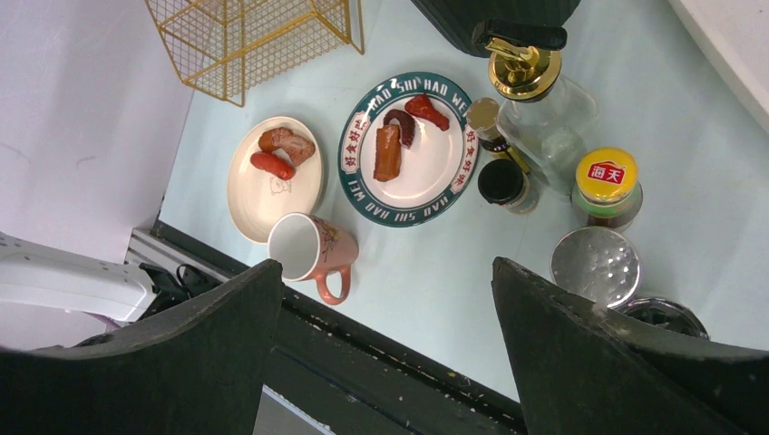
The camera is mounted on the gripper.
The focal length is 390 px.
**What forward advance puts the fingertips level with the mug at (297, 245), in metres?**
0.204 m

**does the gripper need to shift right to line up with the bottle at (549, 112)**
yes

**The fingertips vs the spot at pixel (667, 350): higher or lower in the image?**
higher

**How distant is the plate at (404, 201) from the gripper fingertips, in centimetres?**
35.5 cm

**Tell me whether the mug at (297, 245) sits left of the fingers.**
yes

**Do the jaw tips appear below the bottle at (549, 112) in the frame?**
yes

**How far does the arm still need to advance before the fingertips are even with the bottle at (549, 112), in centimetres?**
10.7 cm

